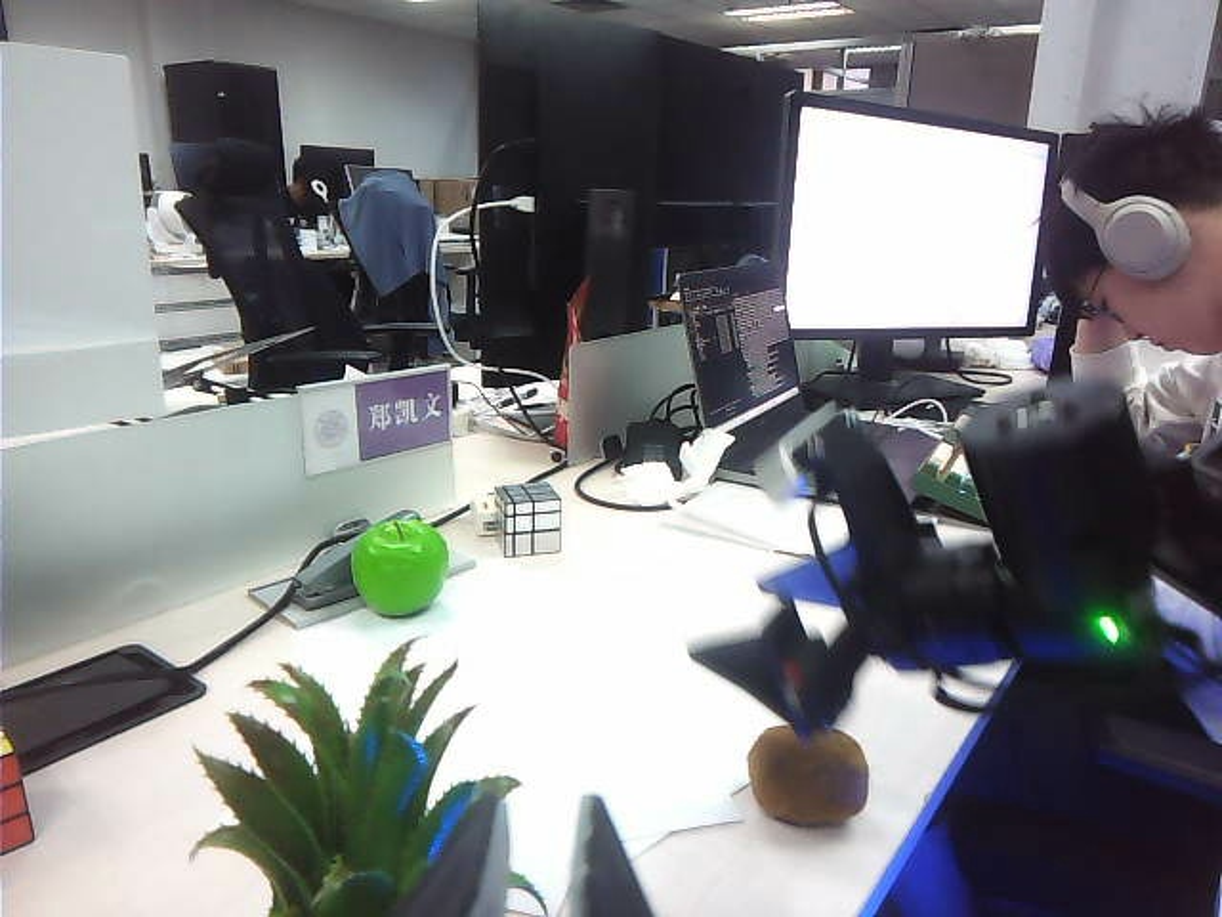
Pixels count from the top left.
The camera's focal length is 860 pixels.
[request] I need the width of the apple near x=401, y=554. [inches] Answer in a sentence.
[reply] A gripper closing on the apple near x=401, y=554 needs an opening of about 3.0 inches.
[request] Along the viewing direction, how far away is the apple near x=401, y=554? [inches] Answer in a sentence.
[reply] The camera is separated from the apple near x=401, y=554 by 28.0 inches.
